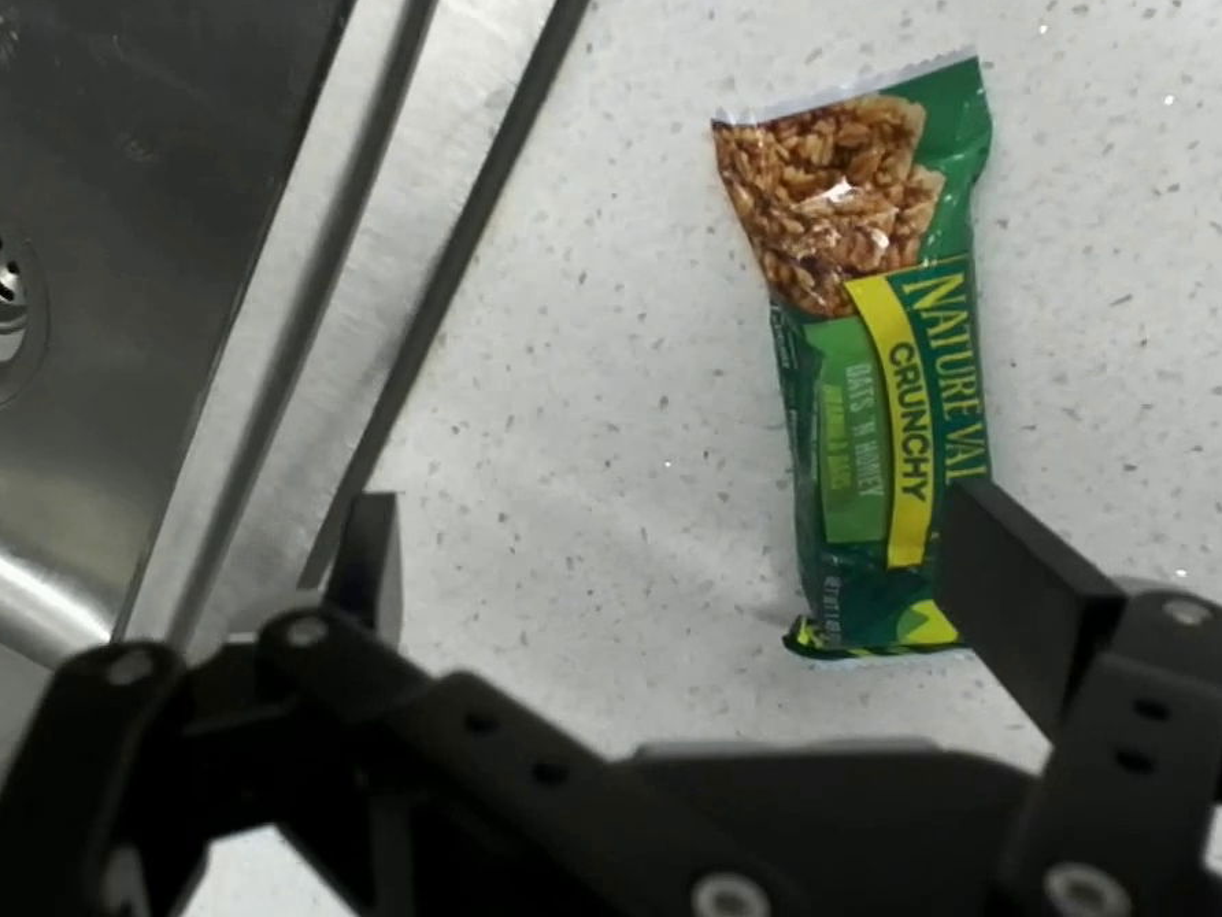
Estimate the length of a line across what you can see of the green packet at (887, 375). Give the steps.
Physical size ≈ 12.6 cm
Opposite edges: (847, 91), (926, 651)
Size in pixels = √((926 − 847)² + (651 − 91)²) = 566 px
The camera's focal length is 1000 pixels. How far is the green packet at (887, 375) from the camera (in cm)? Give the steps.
Depth = focal length × physical size / size in pixels = 1000 × 12.6 / 566 = 22.3 cm
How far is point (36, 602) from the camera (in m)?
0.460
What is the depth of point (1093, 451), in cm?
22.7
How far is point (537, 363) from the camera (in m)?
0.252
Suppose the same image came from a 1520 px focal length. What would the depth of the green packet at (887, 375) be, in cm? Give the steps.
Depth = focal length × physical size / size in pixels = 1520 × 12.6 / 566 = 33.8 cm
